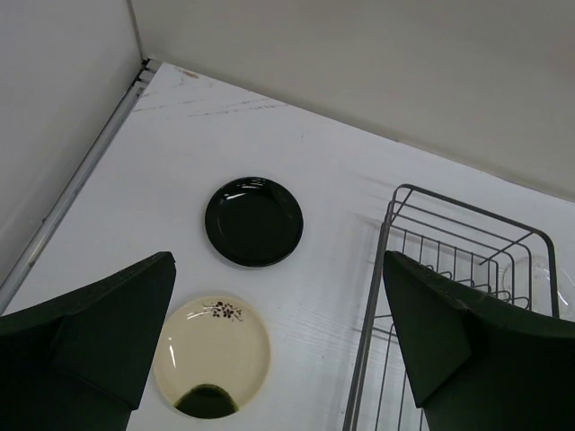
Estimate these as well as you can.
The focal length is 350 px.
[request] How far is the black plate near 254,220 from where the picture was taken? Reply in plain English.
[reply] The camera sees the black plate near 254,220 at a depth of 551 mm.
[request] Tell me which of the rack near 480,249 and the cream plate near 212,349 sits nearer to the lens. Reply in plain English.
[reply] Comparing the rack near 480,249 with the cream plate near 212,349, the nearer to the camera is the cream plate.
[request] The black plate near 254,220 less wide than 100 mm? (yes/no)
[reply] No.
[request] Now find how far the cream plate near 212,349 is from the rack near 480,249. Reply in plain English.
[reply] Between the rack near 480,249 and the cream plate near 212,349, the distance is 477 mm.
